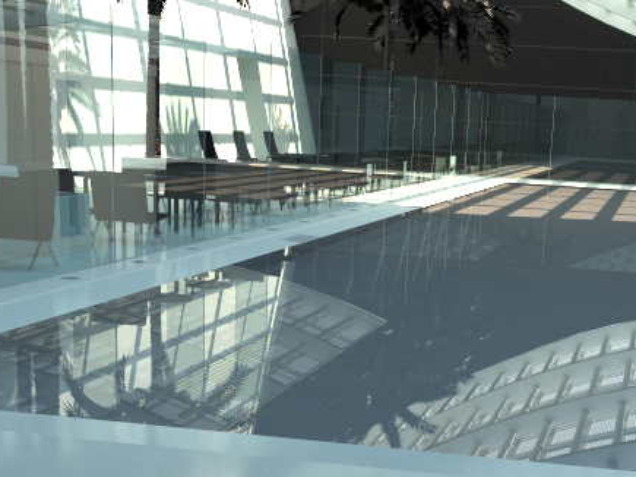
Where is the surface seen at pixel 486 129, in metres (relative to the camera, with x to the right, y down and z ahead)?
(5.52, -3.50, 42.85)

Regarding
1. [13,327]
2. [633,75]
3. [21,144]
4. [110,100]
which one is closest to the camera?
[13,327]

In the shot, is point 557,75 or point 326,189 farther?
point 557,75

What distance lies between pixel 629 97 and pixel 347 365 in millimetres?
35547

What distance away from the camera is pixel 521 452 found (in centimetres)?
683

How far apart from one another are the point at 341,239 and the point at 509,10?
23.6 m

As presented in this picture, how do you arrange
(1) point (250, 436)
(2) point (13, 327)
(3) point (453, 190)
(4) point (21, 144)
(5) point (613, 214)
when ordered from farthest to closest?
1. (3) point (453, 190)
2. (5) point (613, 214)
3. (4) point (21, 144)
4. (2) point (13, 327)
5. (1) point (250, 436)

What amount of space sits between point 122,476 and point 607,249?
1442cm

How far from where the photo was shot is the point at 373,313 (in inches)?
463

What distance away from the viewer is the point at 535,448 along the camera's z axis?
6942 millimetres

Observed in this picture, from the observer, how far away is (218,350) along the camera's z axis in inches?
378

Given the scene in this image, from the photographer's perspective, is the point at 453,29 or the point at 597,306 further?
the point at 453,29

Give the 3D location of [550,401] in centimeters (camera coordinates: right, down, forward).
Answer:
(151, 104, 820)

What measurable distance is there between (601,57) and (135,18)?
1202 inches

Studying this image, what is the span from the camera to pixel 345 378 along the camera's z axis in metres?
8.73

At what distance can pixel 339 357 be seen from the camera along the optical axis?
9490mm

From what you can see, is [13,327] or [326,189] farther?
[326,189]

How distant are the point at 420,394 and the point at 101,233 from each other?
261 inches

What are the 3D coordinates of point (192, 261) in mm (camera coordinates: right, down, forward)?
(-1441, 282, 15140)

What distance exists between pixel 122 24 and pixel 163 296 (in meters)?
3.59

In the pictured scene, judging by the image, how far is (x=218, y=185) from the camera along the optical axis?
17689 millimetres

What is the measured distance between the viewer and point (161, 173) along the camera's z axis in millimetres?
15730

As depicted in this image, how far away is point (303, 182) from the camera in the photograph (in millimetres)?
21747
